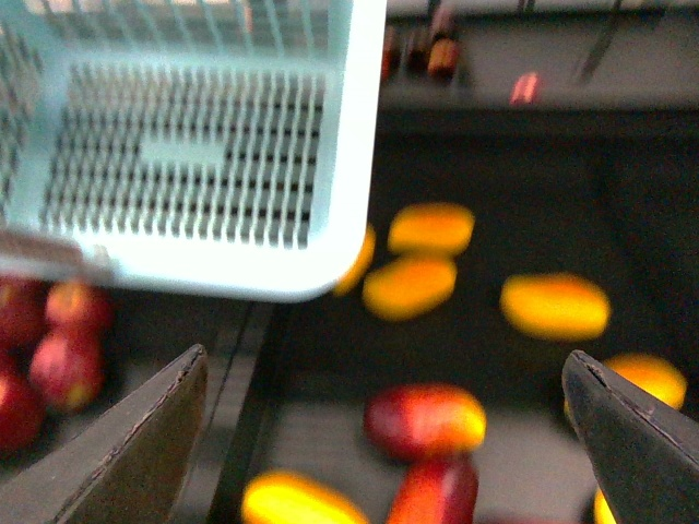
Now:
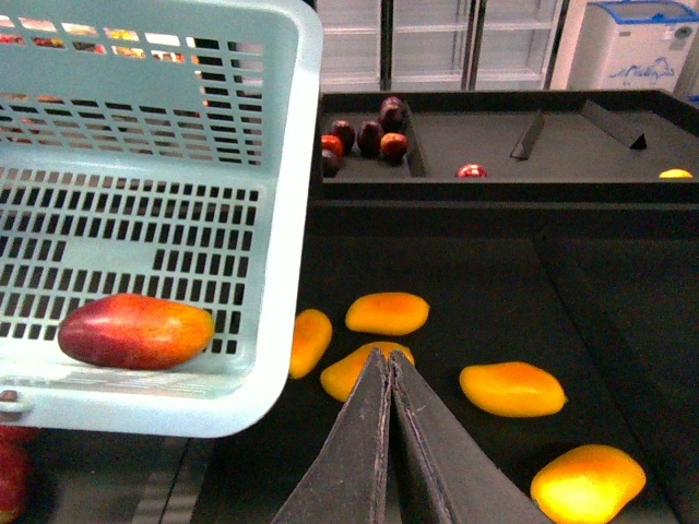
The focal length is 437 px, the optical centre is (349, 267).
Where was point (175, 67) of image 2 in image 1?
out of view
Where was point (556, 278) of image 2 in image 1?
[611, 197]
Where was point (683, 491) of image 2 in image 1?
out of view
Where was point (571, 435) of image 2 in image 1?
[612, 348]
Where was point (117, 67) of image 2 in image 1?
out of view
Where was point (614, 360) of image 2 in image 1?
[666, 279]
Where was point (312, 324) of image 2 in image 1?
hidden
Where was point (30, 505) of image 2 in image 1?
[105, 381]
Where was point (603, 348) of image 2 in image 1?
[655, 267]
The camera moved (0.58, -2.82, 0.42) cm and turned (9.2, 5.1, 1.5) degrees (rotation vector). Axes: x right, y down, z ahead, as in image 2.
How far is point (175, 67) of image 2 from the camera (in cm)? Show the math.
Match in image 1: out of view, so can't triangulate
Estimated depth ≈ 33.5 cm
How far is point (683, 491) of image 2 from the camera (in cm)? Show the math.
Match in image 1: out of view, so can't triangulate
Estimated depth ≈ 44.4 cm
